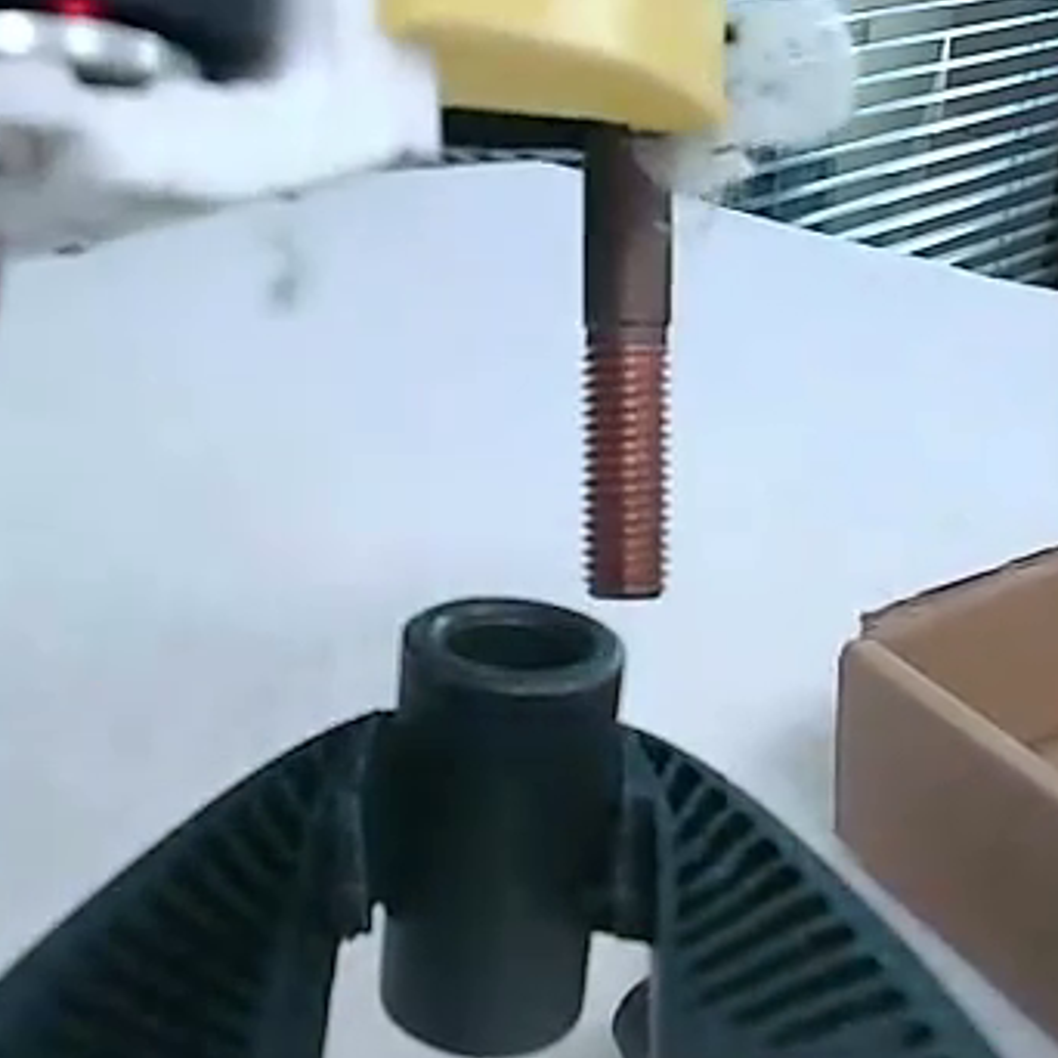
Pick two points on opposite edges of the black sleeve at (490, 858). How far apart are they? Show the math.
True span: about 4.1 cm
Opposite edges: (474, 1057), (512, 598)
Span in the image = sqrt((512 - 474)^2 + (1057 - 598)^2) = 461 px
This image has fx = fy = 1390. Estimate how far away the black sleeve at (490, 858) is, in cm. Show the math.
Depth = focal length * true span / span in the image = 1390 * 4.1 / 461 = 12.4 cm
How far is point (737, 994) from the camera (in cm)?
9.3
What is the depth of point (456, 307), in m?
0.440
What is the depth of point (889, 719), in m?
0.201
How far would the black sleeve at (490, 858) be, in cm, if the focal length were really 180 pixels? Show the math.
Depth = focal length * true span / span in the image = 180 * 4.1 / 461 = 1.6 cm
